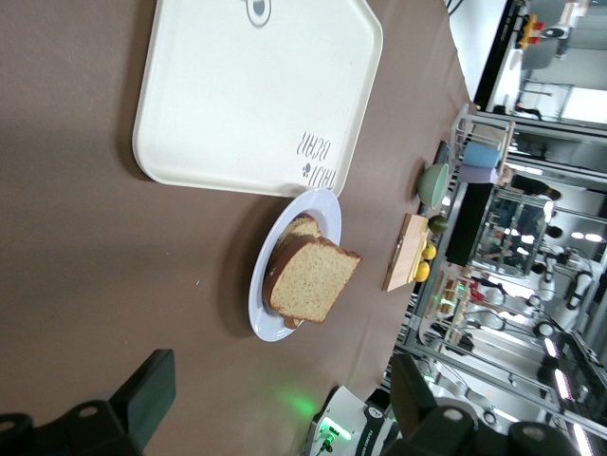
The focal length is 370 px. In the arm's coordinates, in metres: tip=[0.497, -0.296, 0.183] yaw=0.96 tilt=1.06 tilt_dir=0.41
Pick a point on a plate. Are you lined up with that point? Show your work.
Plate: pixel (319, 203)
Going straight down, the gripper lands at: (64, 245)
Offset right in the picture ≈ 0.293 m
Offset up in the picture ≈ -0.093 m, after correcting for the viewing angle (in raw pixels, the point is above the landing spot)
Picture right, in the arm's axes = (cos(yaw), sin(yaw)) = (cos(0.96), sin(0.96)) = (0.574, 0.819)
Picture up, in the arm's axes = (-sin(yaw), cos(yaw)) = (-0.819, 0.574)
Move = offset right × picture right + offset up × picture up = 0.293 × (0.574, 0.819) + (-0.093) × (-0.819, 0.574) = (0.244, 0.187) m
Target = tip + move = (0.497, -0.296) + (0.244, 0.187) = (0.741, -0.109) m
Length of the move = √(0.244² + 0.187²) = 0.307 m
Lined up (within 0.02 m)? 0.307 ≥ 0.02, so no
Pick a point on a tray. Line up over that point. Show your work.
Tray: pixel (256, 89)
Going straight down, the gripper lands at: (64, 245)
Offset right in the picture ≈ 0.212 m
Offset up in the picture ≈ 0.067 m
Picture right, in the arm's axes = (cos(yaw), sin(yaw)) = (cos(0.96), sin(0.96)) = (0.574, 0.819)
Picture up, in the arm's axes = (-sin(yaw), cos(yaw)) = (-0.819, 0.574)
Move = offset right × picture right + offset up × picture up = 0.212 × (0.574, 0.819) + 0.067 × (-0.819, 0.574) = (0.067, 0.212) m
Target = tip + move = (0.497, -0.296) + (0.067, 0.212) = (0.564, -0.084) m
Length of the move = √(0.067² + 0.212²) = 0.222 m
Lined up before the move (within 0.02 m)? 0.222 ≥ 0.02, so no
